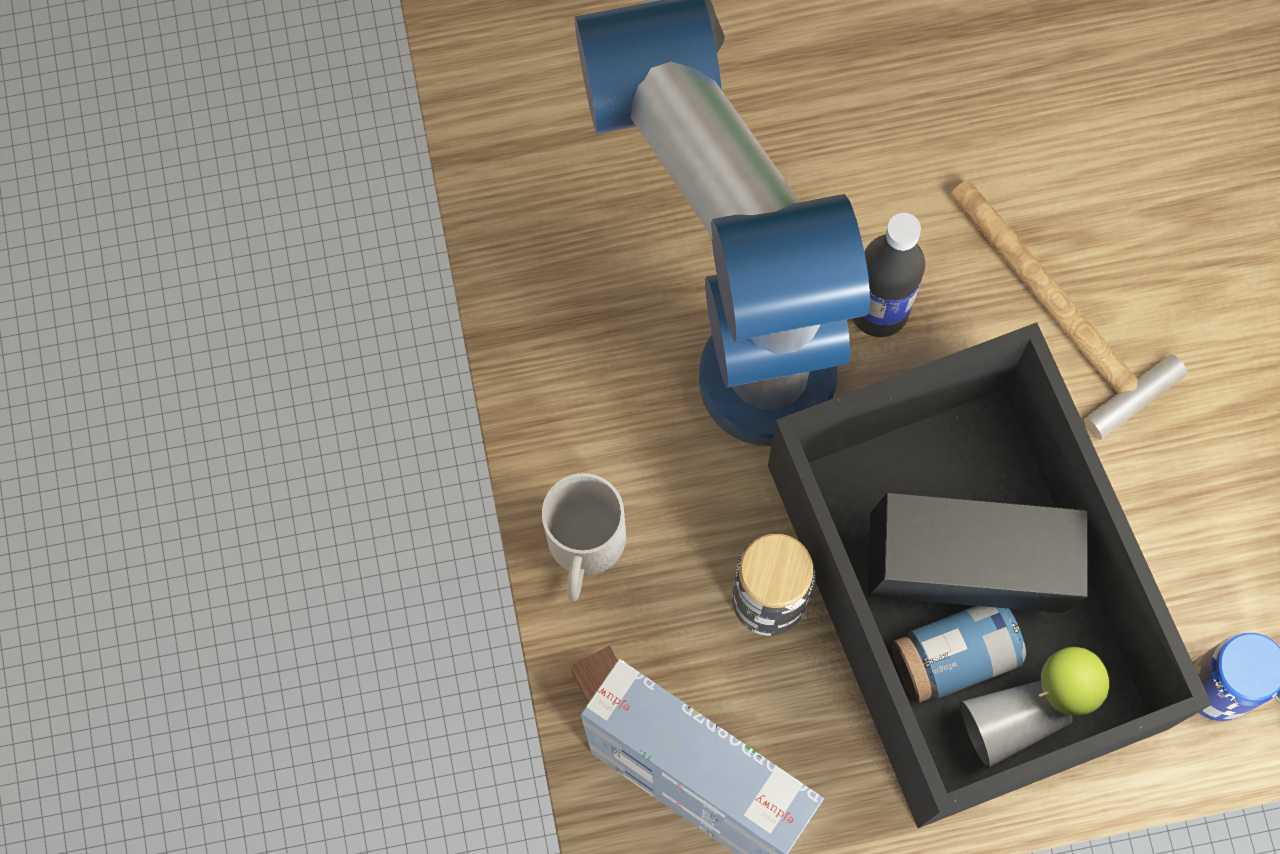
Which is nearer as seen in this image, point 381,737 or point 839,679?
point 839,679

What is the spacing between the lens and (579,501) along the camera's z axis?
6.979 feet

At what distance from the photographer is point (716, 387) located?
2124mm

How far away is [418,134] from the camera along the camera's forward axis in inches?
124.71

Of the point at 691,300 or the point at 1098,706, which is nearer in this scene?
the point at 1098,706

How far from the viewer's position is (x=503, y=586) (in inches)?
117.64

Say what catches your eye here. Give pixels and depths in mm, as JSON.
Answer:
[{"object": "bottle", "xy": [893, 276], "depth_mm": 2020}]

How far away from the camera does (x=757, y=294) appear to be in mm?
1757

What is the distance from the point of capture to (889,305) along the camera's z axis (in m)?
2.08

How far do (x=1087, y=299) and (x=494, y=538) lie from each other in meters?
1.09

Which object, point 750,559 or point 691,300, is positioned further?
point 691,300

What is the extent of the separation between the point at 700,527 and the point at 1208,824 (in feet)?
3.70

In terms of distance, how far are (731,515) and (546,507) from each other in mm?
201

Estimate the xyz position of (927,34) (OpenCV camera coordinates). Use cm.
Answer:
(30.1, -41.1, 226.0)

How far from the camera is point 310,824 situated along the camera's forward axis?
290.5cm

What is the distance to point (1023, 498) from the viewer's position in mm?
2124

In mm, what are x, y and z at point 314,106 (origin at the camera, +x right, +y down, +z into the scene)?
(-479, -472, 3181)

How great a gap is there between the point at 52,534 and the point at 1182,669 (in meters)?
1.71
